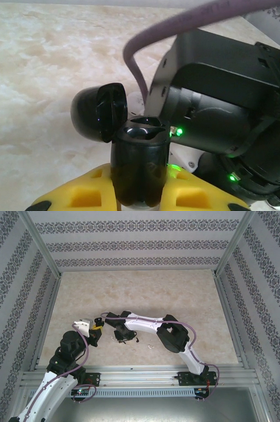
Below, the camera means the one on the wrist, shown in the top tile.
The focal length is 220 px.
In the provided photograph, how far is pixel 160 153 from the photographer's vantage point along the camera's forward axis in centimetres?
6.9

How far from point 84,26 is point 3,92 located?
0.854ft

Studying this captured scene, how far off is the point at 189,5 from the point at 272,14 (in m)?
0.325

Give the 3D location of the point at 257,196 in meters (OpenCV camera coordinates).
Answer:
(0.090, 0.069, 0.166)

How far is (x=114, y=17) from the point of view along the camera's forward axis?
583mm

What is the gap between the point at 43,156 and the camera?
285 mm

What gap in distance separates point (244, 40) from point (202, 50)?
67.0 centimetres

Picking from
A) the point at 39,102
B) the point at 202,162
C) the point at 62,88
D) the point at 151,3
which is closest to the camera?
the point at 202,162

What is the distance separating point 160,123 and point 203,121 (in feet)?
0.131

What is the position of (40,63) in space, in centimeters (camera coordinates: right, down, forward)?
(-18.5, -7.8, 39.9)

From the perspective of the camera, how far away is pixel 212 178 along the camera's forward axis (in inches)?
7.27

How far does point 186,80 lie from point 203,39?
29mm

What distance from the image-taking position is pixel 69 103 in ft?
1.158

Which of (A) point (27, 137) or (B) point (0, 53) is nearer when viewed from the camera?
(A) point (27, 137)

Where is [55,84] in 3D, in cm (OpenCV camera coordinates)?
(-14.6, -3.6, 37.3)

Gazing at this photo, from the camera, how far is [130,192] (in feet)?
0.234

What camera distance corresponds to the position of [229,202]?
2.49 inches

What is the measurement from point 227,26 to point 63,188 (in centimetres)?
78.7

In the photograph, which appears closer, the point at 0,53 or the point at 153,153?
the point at 153,153

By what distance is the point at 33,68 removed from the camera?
1.267 feet

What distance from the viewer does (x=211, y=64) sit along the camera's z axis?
10.4 cm

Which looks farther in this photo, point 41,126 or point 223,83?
point 41,126

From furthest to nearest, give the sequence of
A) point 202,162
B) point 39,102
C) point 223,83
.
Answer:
point 39,102 > point 202,162 > point 223,83
